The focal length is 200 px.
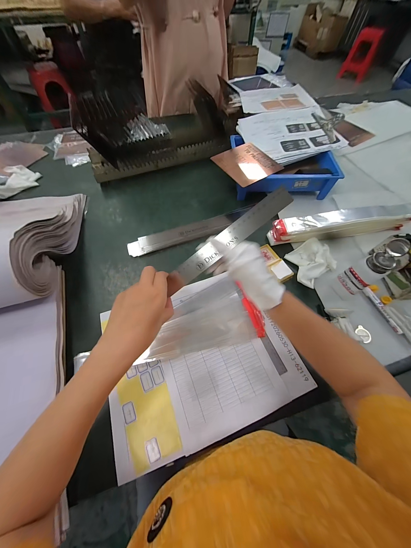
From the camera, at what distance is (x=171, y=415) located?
0.35 metres

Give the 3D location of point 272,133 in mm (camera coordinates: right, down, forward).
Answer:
(210, -445, 620)

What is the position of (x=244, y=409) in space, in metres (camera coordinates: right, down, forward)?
(0.069, 0.242, 0.349)

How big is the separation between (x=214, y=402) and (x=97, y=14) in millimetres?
1608

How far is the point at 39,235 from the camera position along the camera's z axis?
15.38 inches

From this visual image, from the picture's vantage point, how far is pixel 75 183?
2.095 ft

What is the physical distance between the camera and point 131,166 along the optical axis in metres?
0.62

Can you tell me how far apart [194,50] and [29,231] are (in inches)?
33.78

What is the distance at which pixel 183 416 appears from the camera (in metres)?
0.35

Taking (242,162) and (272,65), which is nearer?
(242,162)

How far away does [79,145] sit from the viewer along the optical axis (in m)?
0.72

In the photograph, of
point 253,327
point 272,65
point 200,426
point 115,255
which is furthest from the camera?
point 272,65

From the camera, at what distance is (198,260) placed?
332 millimetres

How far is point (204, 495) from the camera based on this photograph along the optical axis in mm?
213

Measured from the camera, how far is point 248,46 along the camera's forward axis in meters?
1.83

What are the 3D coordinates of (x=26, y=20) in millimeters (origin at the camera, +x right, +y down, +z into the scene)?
(-1314, -1868, 1441)

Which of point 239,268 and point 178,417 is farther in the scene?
point 178,417

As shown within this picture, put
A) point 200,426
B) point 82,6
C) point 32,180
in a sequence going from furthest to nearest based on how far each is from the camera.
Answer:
point 82,6
point 32,180
point 200,426

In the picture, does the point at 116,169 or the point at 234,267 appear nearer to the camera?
the point at 234,267

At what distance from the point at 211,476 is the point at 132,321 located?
0.21m

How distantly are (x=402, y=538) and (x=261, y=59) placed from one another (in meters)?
3.00

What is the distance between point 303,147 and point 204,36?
1.793ft

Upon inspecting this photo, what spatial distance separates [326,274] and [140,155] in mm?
676
